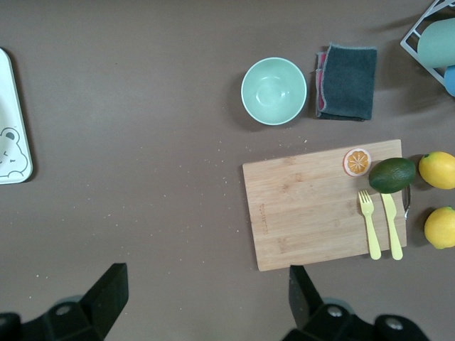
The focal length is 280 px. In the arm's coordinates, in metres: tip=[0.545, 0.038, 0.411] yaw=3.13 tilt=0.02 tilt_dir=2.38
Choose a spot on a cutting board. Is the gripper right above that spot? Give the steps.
Cutting board: at (303, 205)
Where the gripper would land: (219, 175)
Offset right in the picture ≈ 0.174 m
Offset up in the picture ≈ -0.065 m
Picture right, in the arm's axes = (cos(yaw), sin(yaw)) = (cos(3.13), sin(3.13)) = (-1.000, 0.012)
Picture up, in the arm's axes = (-sin(yaw), cos(yaw)) = (-0.012, -1.000)
Move = offset right × picture right + offset up × picture up = 0.174 × (-1.000, 0.012) + (-0.065) × (-0.012, -1.000) = (-0.173, 0.067) m
Target = tip + move = (0.545, 0.038) + (-0.173, 0.067) = (0.372, 0.105) m
Length of the move = √((-0.173)² + 0.067²) = 0.186 m
Lined up (within 0.02 m)? 0.186 ≥ 0.02, so no
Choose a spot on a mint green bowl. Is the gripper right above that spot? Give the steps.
Mint green bowl: at (274, 84)
Where the gripper would land: (219, 175)
Offset right in the picture ≈ 0.108 m
Offset up in the picture ≈ 0.178 m
Picture right, in the arm's axes = (cos(yaw), sin(yaw)) = (cos(3.13), sin(3.13)) = (-1.000, 0.012)
Picture up, in the arm's axes = (-sin(yaw), cos(yaw)) = (-0.012, -1.000)
Move = offset right × picture right + offset up × picture up = 0.108 × (-1.000, 0.012) + 0.178 × (-0.012, -1.000) = (-0.110, -0.177) m
Target = tip + move = (0.545, 0.038) + (-0.110, -0.177) = (0.435, -0.139) m
Length of the move = √((-0.110)² + (-0.177)²) = 0.208 m
Lined up (within 0.02 m)? 0.208 ≥ 0.02, so no
